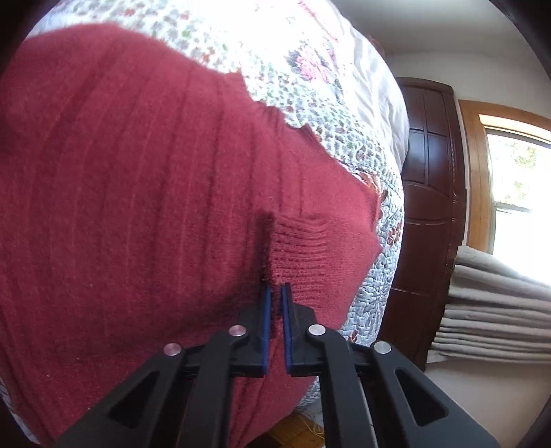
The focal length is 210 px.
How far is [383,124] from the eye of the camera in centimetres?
69.0

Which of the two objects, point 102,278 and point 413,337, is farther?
point 413,337

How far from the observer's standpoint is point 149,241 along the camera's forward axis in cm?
8.9

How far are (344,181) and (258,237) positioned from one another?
162 mm

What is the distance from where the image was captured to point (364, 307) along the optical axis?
0.485m

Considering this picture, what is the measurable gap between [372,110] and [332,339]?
829 millimetres

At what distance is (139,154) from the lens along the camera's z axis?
0.268 ft

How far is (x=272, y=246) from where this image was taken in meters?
0.135

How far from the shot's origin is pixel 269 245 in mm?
135

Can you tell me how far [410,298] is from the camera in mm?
849

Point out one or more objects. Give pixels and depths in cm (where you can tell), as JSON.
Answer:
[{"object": "bright window", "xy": [516, 190]}, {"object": "dark red knit sweater", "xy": [137, 190], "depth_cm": 8.3}, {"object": "floral quilted bedspread", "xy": [275, 51], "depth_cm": 37.9}]

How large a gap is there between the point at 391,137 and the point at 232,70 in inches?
31.51

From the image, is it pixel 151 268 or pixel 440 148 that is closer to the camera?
pixel 151 268

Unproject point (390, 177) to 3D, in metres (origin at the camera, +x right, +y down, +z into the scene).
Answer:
(0.253, -0.121, 0.405)

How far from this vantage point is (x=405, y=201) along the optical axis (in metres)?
0.912

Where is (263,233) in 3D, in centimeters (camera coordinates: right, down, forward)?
(-0.8, 0.0, 13.6)

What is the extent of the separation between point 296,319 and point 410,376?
0.056 metres

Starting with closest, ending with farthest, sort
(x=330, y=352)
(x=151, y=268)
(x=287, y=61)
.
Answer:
(x=330, y=352) < (x=151, y=268) < (x=287, y=61)
